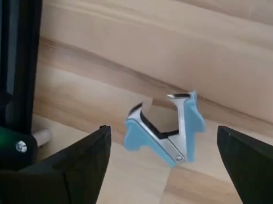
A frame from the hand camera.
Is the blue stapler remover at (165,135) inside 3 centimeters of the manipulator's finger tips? Yes
